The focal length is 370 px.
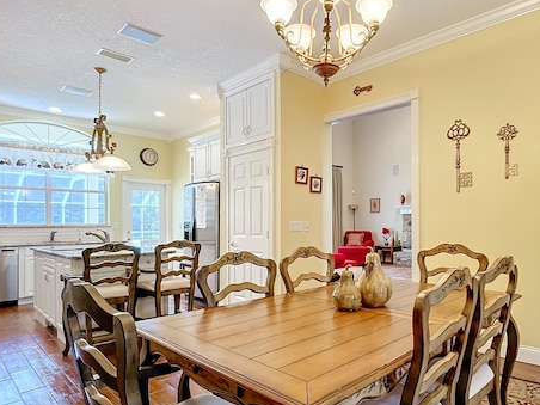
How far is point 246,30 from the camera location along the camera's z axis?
3625 millimetres

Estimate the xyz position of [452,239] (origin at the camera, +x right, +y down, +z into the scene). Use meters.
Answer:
(1.70, 0.35, 3.29)

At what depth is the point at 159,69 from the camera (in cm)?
463

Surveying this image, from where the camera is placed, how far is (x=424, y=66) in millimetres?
3606

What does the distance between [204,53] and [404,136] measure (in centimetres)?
772

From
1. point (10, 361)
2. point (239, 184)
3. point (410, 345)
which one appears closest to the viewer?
point (410, 345)

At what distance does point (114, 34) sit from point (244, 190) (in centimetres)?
200

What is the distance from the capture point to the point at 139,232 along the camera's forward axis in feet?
24.9

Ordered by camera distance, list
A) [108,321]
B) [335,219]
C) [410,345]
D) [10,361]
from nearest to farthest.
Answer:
[108,321], [410,345], [10,361], [335,219]

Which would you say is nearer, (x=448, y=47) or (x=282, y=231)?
(x=448, y=47)

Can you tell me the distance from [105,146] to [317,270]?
9.48 ft

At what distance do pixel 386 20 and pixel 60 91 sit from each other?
4422 mm

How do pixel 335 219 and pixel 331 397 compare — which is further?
pixel 335 219

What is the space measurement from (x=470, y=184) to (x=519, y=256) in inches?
29.1

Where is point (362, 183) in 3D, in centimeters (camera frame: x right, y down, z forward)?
(291, -58, 1138)

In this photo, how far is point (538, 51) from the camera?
284cm

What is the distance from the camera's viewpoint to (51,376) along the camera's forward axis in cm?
302

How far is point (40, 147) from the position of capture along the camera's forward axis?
6.62m

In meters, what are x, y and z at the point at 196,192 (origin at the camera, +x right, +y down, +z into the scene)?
(-1.10, -0.13, 5.97)

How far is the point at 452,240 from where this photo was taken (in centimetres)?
330

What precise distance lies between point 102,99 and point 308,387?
5.78 m

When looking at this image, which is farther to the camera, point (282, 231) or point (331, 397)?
point (282, 231)

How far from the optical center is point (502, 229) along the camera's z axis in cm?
296
